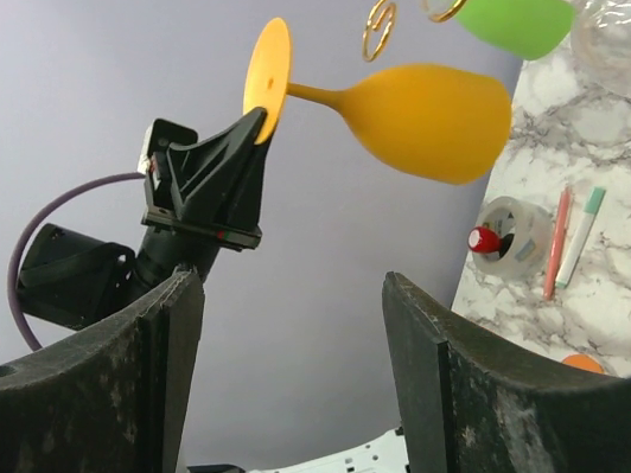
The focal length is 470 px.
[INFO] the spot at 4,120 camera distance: 0.637 meters
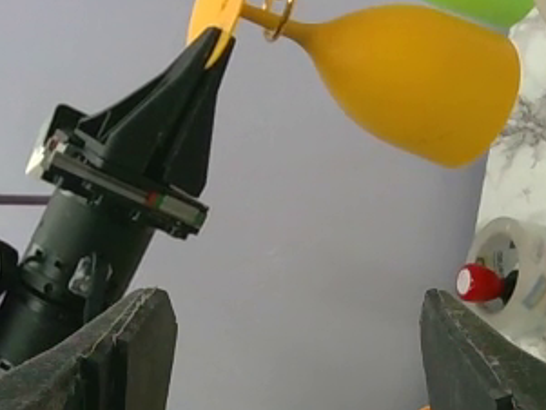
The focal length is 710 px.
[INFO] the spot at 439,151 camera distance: 0.385 meters
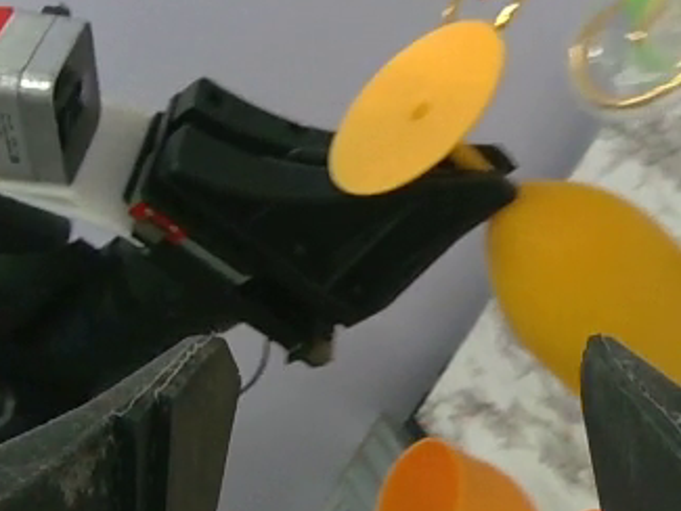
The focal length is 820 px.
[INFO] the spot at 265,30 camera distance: 0.701 meters
